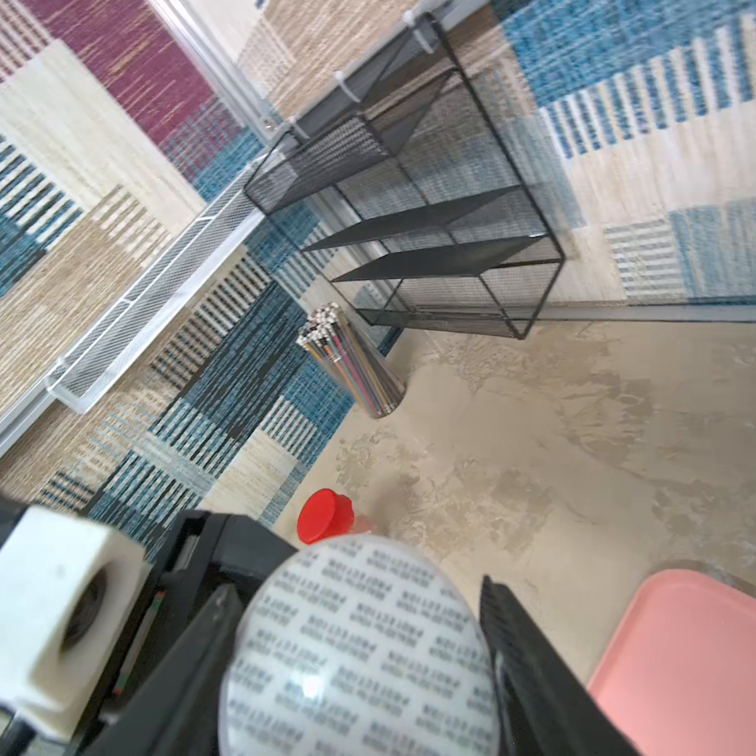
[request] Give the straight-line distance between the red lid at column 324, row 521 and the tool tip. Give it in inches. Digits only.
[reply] 16.4
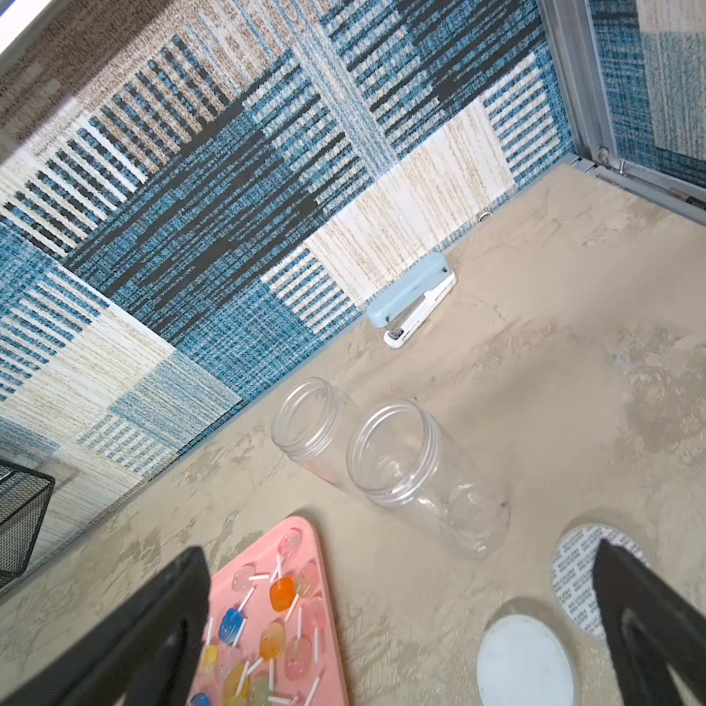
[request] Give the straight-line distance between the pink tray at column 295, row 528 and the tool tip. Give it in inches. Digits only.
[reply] 12.3
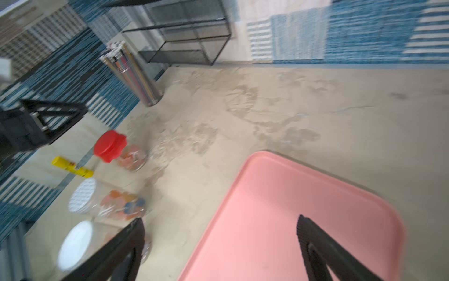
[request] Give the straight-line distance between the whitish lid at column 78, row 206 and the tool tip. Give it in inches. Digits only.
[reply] 11.4
